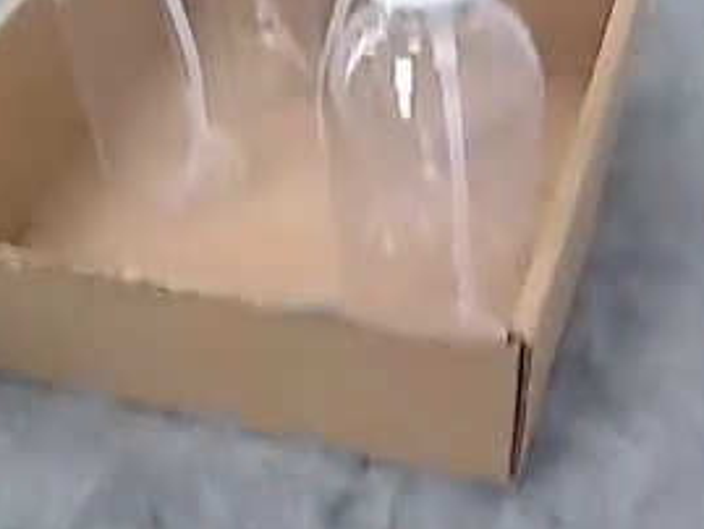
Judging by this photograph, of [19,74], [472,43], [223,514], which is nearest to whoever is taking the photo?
[472,43]

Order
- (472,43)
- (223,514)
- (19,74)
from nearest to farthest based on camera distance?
(472,43)
(223,514)
(19,74)

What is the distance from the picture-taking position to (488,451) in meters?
0.264

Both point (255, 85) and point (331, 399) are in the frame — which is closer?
point (331, 399)

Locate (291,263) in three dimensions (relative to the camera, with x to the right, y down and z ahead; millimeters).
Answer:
(-17, 0, 345)

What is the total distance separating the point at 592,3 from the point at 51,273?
0.659ft

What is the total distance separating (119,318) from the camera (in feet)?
0.917

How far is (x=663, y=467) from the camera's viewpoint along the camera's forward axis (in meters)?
0.279

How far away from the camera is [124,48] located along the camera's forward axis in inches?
13.00

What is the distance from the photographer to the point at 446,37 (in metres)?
0.231

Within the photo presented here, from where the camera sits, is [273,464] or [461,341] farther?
[273,464]

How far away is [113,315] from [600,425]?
4.79 inches

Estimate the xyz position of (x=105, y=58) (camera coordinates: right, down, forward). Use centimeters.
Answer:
(-6.6, -5.5, 32.9)

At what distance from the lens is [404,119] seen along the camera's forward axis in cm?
24.3

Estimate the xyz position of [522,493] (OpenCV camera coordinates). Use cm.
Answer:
(4.1, 5.5, 27.7)

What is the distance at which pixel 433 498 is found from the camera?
277mm

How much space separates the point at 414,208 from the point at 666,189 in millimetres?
128

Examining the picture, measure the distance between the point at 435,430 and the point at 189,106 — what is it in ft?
0.450

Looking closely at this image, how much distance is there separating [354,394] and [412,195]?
47mm

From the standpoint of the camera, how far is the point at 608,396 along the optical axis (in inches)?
11.64

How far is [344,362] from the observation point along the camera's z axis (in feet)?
0.853

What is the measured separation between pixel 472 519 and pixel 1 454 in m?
0.119

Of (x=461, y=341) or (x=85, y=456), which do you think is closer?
(x=461, y=341)
